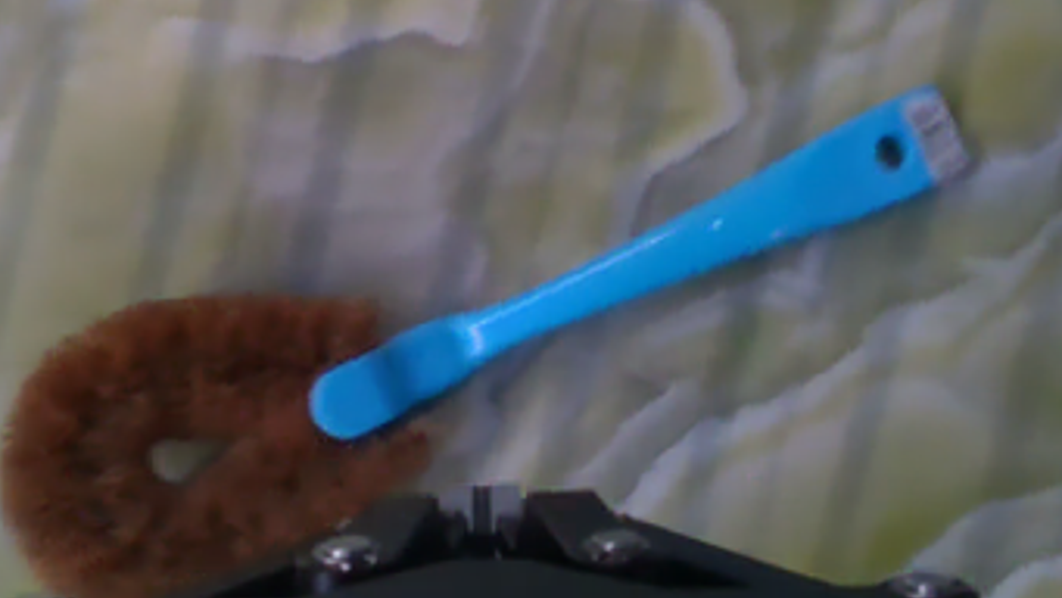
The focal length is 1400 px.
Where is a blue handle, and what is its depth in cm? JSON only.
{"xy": [674, 253], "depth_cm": 36.9}
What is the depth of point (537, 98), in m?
0.385
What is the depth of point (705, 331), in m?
0.387
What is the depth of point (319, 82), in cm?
38.5
